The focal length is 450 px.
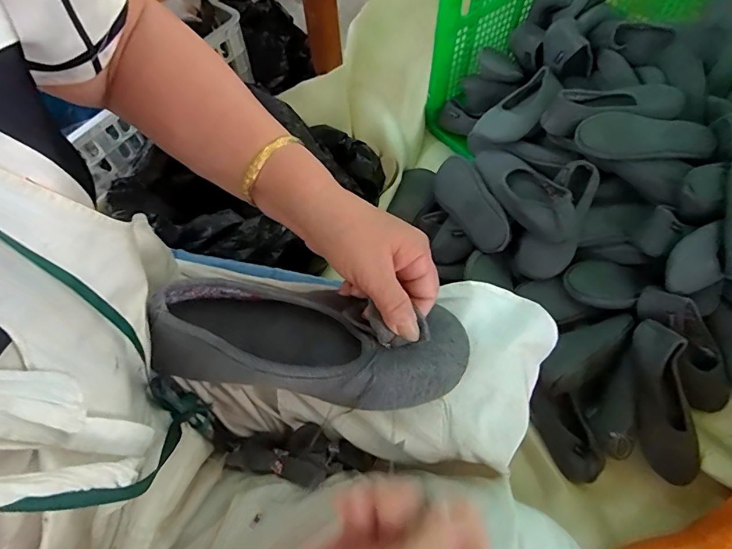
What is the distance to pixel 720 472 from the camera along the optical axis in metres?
0.709

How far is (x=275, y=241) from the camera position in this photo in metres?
0.628

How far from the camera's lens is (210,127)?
0.321m

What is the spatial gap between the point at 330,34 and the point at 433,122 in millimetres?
344

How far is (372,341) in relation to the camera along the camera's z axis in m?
0.335

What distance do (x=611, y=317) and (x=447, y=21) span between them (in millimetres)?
622

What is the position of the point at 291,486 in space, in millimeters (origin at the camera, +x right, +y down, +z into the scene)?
(-58, 164, 351)

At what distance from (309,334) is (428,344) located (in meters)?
0.092

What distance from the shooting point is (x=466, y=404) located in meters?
0.356

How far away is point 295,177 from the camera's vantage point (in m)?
0.314

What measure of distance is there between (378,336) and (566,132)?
0.712m

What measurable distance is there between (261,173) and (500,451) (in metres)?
0.287

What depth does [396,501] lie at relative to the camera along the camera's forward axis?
0.249 metres

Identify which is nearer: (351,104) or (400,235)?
(400,235)

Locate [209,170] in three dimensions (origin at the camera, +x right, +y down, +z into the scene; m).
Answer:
(-0.116, -0.077, 0.337)

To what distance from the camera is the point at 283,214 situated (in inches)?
13.13

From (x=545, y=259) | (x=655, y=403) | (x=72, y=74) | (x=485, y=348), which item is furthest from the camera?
(x=545, y=259)

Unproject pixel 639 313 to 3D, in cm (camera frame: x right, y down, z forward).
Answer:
(45.0, 6.5, 74.5)

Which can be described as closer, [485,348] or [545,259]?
[485,348]

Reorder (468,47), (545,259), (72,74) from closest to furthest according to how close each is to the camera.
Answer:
(72,74) → (545,259) → (468,47)

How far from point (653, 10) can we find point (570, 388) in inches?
35.93

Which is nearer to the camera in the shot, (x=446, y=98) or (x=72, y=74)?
(x=72, y=74)

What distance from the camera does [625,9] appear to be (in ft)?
3.552
